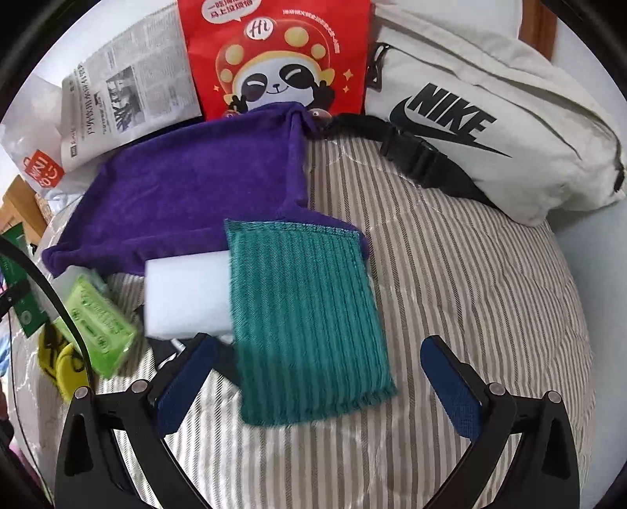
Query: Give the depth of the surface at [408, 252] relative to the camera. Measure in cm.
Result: 18.9 cm.
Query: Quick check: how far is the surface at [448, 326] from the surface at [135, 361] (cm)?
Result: 25.1 cm.
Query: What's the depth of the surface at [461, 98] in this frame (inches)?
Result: 6.5 in.
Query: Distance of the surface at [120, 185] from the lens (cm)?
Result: 25.8 cm.
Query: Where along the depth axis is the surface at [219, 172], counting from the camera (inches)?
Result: 9.6 in.
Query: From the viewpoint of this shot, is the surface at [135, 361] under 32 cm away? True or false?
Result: True.
